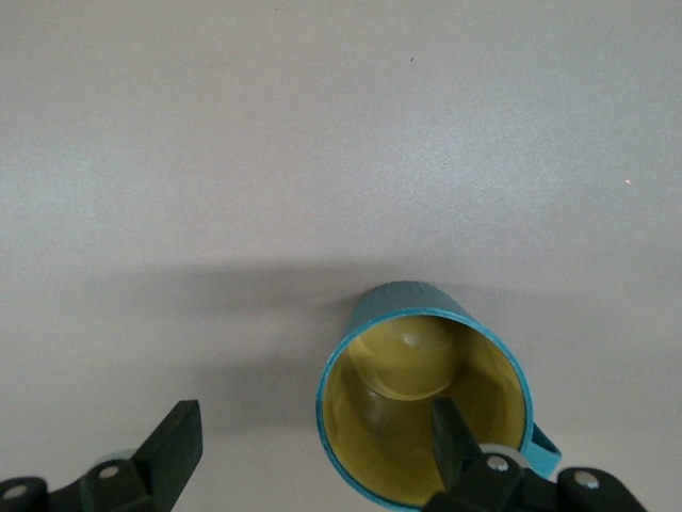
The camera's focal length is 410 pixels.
pixel x=514, y=78 observed depth ... 229 mm
deeper of pixel x=626, y=270 and pixel x=136, y=386 ... pixel x=136, y=386
nearer to lens (pixel x=19, y=412 / pixel x=358, y=43) ... pixel x=358, y=43
pixel x=26, y=123 depth estimate ... 262 mm
Distance (pixel x=514, y=78, pixel x=358, y=43) ... 90 mm
